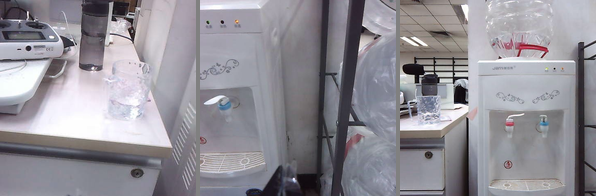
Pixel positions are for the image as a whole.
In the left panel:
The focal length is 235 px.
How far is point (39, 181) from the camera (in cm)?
46.4
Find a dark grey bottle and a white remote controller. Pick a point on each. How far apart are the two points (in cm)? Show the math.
Dark grey bottle: at (95, 32), depth ~ 61.9 cm
White remote controller: at (21, 37), depth ~ 50.5 cm
Offset in the image plane ~ 16.7 cm
Depth offset = 61.9 - 50.5 = 11.4 cm
Straight-line distance = sqrt(offset in the image plane**2 + depth offset**2) = sqrt(16.7**2 + 11.4**2) = 20.2 cm
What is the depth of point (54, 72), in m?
0.600
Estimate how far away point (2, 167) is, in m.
0.449
